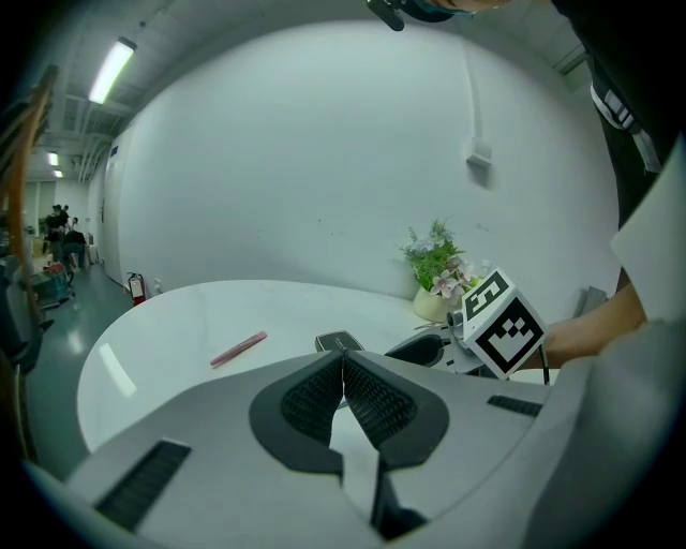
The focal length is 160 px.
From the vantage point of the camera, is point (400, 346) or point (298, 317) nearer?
point (400, 346)

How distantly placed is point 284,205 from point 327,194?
17.1 cm

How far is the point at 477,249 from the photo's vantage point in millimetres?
496

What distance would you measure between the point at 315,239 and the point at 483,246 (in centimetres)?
63.2

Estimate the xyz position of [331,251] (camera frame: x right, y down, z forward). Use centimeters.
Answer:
(-3.7, -7.0, 58.3)

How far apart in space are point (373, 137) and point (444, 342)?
25.09 inches

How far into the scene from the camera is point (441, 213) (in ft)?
1.627

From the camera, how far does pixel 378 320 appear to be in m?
0.398

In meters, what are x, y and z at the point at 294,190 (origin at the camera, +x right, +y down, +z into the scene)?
(-0.178, -0.300, 0.557)

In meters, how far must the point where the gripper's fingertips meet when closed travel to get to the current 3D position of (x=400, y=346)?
0.154

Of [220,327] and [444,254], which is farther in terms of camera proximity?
[444,254]

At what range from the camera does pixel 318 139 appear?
504 mm

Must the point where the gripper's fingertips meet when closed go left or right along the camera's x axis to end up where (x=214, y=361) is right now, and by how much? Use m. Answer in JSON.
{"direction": "left", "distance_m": 0.183}

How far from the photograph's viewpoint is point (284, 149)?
52.8 cm

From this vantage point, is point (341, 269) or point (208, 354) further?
point (341, 269)

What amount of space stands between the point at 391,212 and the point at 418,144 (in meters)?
0.277

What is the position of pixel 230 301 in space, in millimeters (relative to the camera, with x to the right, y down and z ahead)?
(-268, 75, 344)

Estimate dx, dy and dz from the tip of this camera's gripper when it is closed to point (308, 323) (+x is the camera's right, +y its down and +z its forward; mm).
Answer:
(-80, 59, 224)

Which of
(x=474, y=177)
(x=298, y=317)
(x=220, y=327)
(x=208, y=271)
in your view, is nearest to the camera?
(x=220, y=327)

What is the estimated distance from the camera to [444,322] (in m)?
0.425

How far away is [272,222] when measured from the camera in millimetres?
595

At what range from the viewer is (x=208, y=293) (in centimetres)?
35.1

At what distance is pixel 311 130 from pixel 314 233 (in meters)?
0.406

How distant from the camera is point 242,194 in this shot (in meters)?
0.591

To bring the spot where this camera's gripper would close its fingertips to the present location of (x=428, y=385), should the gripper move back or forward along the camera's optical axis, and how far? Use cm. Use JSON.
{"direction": "back", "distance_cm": 5.3}

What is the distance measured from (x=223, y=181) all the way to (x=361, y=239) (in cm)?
68.2

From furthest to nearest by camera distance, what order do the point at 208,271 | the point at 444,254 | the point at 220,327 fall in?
the point at 208,271 > the point at 444,254 > the point at 220,327
